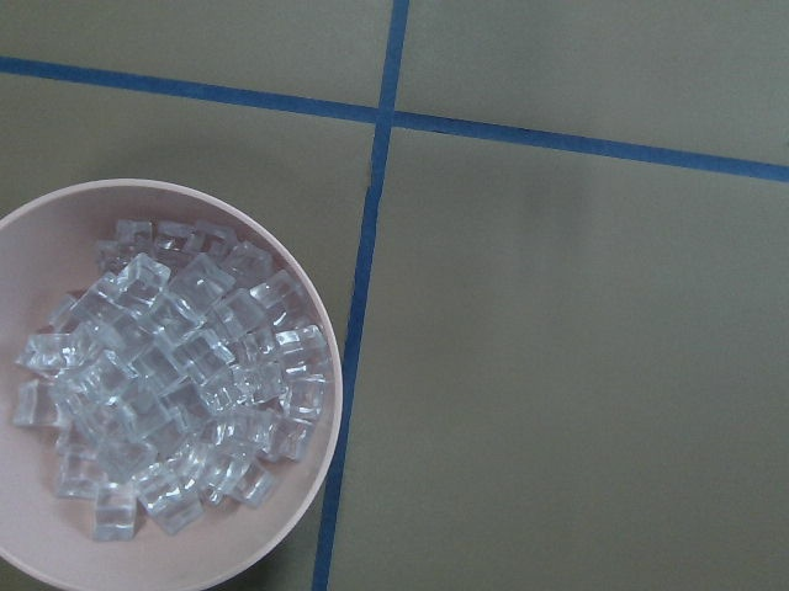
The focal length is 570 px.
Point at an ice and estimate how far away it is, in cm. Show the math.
Location: (114, 510)
Edges: (113, 539), (116, 482)
Size in pixels = √((116 − 113)² + (539 − 482)²) = 57 px
True size ≈ 3.0 cm
Distance from the camera = focal length × true size / size in pixels = 570 × 3.0 / 57 = 30.0 cm
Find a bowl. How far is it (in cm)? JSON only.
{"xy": [47, 237], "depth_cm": 29.1}
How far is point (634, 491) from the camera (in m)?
0.37
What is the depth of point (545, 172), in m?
0.36
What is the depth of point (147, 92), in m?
0.36
